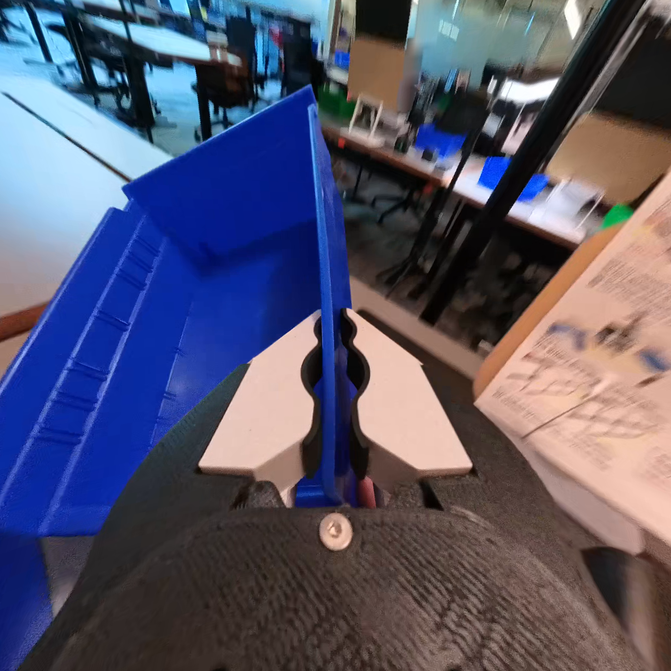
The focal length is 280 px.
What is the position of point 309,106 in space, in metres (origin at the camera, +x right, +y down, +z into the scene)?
(-0.022, -0.191, 0.234)

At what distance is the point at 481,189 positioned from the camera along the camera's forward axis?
1.403 metres

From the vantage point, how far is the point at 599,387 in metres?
0.277

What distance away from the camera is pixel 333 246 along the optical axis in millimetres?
157

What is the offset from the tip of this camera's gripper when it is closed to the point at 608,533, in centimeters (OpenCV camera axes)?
(33.9, 26.0, 19.7)

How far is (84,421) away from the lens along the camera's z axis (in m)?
0.201

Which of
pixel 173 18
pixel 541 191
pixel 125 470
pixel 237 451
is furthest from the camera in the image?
pixel 173 18

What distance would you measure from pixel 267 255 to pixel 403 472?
280 millimetres

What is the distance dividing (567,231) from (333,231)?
1.510 metres

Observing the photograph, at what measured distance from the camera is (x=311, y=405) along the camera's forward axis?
7.9 centimetres

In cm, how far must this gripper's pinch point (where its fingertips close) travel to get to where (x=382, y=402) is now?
8.1

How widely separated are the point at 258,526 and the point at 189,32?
5.656m

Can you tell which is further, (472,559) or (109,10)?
(109,10)

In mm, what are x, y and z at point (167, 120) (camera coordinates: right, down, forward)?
(-1966, -2524, 3303)

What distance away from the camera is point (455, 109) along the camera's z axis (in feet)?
7.815

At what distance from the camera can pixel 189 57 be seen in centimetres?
216.2

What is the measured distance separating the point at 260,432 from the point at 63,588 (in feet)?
1.016

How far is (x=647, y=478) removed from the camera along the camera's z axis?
0.262 meters

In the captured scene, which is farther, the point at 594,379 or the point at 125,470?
the point at 594,379

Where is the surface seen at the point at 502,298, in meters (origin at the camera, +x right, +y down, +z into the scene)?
(1.200, -0.265, 2.021)

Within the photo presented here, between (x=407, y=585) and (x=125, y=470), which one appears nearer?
(x=407, y=585)

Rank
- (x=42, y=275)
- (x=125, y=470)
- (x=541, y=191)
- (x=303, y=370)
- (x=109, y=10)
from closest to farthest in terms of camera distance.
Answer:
(x=303, y=370)
(x=125, y=470)
(x=42, y=275)
(x=541, y=191)
(x=109, y=10)

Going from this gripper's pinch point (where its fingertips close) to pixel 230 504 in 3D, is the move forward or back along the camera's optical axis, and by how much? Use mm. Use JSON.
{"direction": "back", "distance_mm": 96}

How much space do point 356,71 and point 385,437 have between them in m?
1.953

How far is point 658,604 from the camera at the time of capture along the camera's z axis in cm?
11.8

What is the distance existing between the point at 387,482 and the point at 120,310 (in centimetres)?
26.6

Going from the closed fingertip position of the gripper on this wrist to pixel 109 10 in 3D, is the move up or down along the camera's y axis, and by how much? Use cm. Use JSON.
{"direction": "up", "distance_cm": 288.4}
